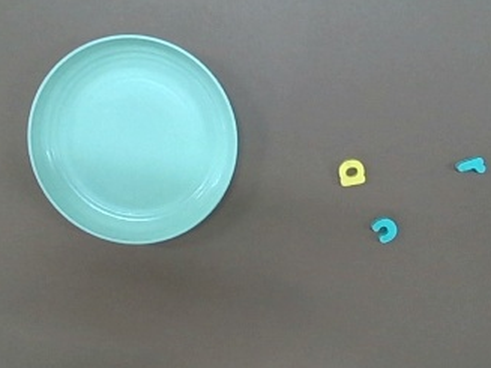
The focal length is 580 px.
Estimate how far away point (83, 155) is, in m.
0.57
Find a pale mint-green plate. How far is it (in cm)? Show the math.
Location: (132, 134)
Edges: (29, 139), (236, 139)
Apparent span = 236 - 29 = 207 px
Real span ≈ 19.6 cm
Distance = focal length × real span / apparent span = 580 × 19.6 / 207 = 54.9 cm
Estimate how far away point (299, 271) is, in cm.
59.9
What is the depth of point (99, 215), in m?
0.58
